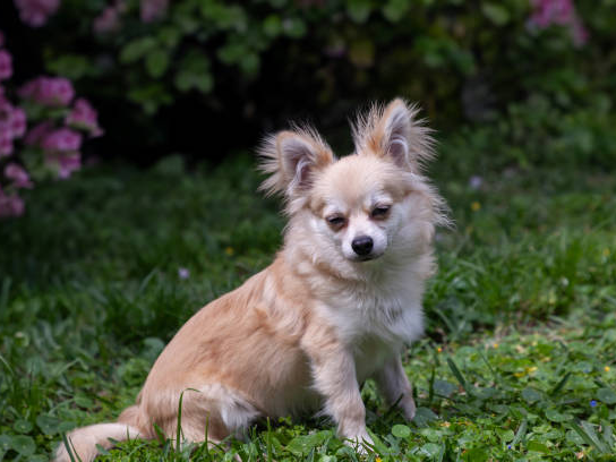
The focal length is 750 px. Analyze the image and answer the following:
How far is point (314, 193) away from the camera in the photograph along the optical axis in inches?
111

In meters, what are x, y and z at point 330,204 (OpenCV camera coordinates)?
(0.08, -0.10, 2.74)

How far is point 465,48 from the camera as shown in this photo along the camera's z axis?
6.47m

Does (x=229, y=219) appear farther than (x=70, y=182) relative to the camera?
No

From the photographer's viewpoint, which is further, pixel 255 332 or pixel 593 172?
pixel 593 172

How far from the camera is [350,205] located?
8.89 feet

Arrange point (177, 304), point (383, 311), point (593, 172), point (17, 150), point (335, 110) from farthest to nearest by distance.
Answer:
1. point (335, 110)
2. point (593, 172)
3. point (17, 150)
4. point (177, 304)
5. point (383, 311)

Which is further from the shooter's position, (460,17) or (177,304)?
(460,17)

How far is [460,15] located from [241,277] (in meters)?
3.38

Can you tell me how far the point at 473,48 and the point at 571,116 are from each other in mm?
1106

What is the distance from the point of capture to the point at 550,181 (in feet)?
19.0

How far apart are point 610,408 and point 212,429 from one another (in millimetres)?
1580

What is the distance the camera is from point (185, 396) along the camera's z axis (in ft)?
9.26

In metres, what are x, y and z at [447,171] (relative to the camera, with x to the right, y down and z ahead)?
(1.12, -0.48, 5.99)

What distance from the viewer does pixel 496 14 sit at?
20.0 feet

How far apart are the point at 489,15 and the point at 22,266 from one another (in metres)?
4.09

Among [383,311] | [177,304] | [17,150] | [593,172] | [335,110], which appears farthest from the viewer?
[335,110]

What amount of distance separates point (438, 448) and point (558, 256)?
179 cm

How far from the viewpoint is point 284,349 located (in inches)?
111

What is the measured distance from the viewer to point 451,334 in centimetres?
373

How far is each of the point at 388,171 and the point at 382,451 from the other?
3.33ft

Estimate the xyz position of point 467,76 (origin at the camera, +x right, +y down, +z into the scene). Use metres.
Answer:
(1.49, -1.44, 6.97)

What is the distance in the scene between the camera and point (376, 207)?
2.71 m
